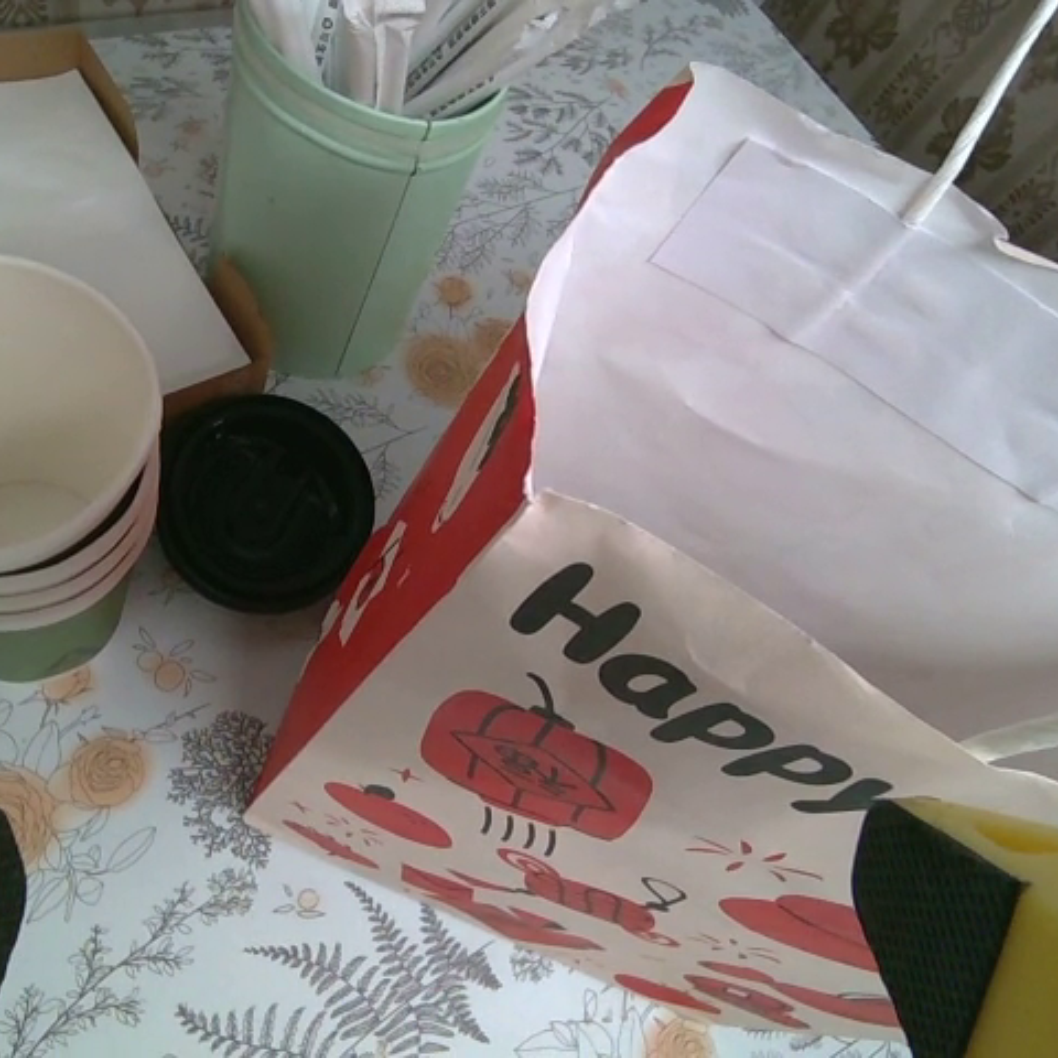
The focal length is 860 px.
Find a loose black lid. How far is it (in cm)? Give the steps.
Position in the image: (265, 503)
Opposite edges: (265, 395), (265, 613)
Span in pixels = 613 - 395 = 218 px
Actual span ≈ 9.2 cm
Depth = focal length × actual span / span in pixels = 860 × 9.2 / 218 = 36.3 cm
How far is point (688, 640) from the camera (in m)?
0.12
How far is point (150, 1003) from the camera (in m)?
0.30
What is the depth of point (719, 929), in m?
0.21
